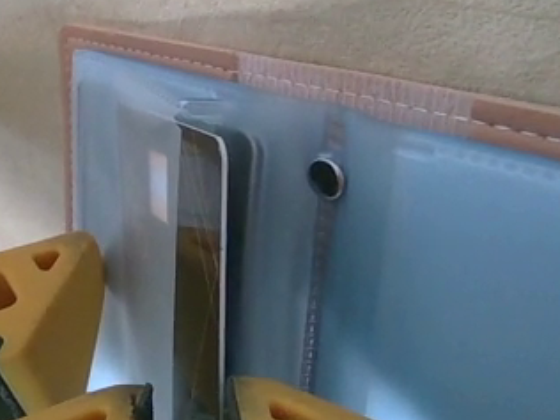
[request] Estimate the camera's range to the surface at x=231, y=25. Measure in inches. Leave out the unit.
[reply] 4.7
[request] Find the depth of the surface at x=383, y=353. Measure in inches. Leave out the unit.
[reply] 4.4
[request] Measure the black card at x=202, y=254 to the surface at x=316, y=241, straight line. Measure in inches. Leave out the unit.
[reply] 0.7
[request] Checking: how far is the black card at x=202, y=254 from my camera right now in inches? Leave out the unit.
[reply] 4.6
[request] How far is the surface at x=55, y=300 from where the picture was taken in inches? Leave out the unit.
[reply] 4.9
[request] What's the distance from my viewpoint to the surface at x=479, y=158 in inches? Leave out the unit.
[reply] 3.7
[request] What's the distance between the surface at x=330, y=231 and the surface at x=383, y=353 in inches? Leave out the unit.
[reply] 0.8
